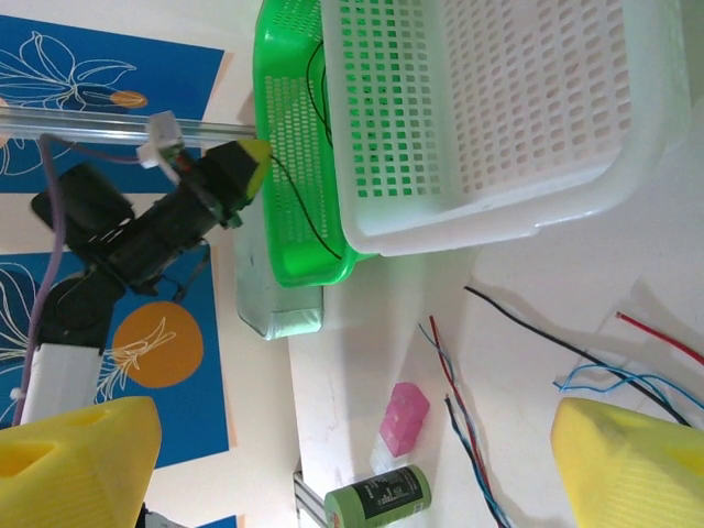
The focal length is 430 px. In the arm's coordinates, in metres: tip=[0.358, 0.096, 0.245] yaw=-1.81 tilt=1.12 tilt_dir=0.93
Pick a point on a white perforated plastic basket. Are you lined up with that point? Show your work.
White perforated plastic basket: at (495, 120)
Spot straight below the gripper: right of the image
Offset right in the image ≈ -0.186 m
Offset up in the image ≈ 0.121 m
Image right, in the arm's axes = (cos(yaw), sin(yaw)) = (cos(-1.81), sin(-1.81)) = (-0.237, -0.972)
Image up, in the arm's axes = (-sin(yaw), cos(yaw)) = (0.972, -0.237)
Move = offset right × image right + offset up × image up = -0.186 × (-0.237, -0.972) + 0.121 × (0.972, -0.237) = (0.162, 0.152) m
New position = tip + move = (0.358, 0.096) + (0.162, 0.152) = (0.520, 0.248) m
Length of the move = √(0.162² + 0.152²) = 0.222 m
Lined up (within 0.02 m)? 0.222 ≥ 0.02, so no
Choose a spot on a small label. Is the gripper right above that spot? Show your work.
Small label: at (387, 492)
Spot straight below the gripper: right of the image
Offset right in the image ≈ -0.279 m
Offset up in the image ≈ -0.245 m
Image right, in the arm's axes = (cos(yaw), sin(yaw)) = (cos(-1.81), sin(-1.81)) = (-0.237, -0.972)
Image up, in the arm's axes = (-sin(yaw), cos(yaw)) = (0.972, -0.237)
Move = offset right × image right + offset up × image up = -0.279 × (-0.237, -0.972) + (-0.245) × (0.972, -0.237) = (-0.172, 0.329) m
New position = tip + move = (0.358, 0.096) + (-0.172, 0.329) = (0.186, 0.425) m
Length of the move = √((-0.172)² + 0.329²) = 0.371 m
Lined up (within 0.02 m)? 0.371 ≥ 0.02, so no
